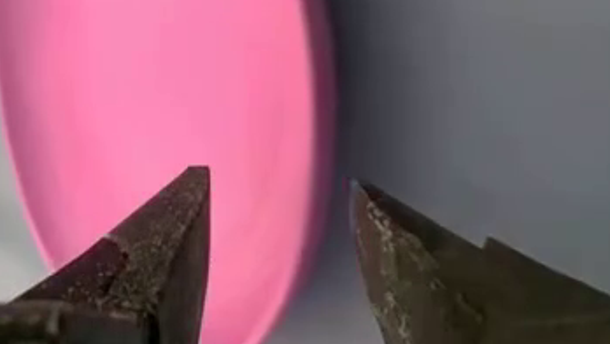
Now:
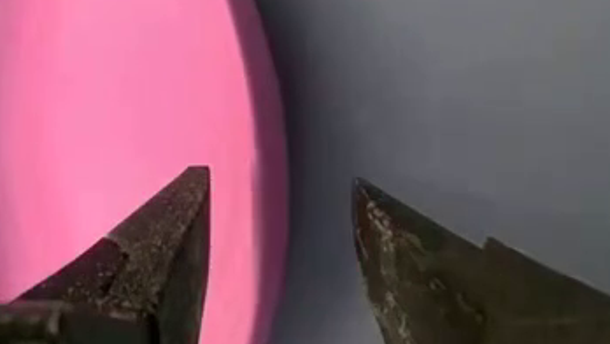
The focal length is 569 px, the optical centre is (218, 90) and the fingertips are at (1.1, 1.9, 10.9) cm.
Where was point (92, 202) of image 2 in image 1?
[134, 157]
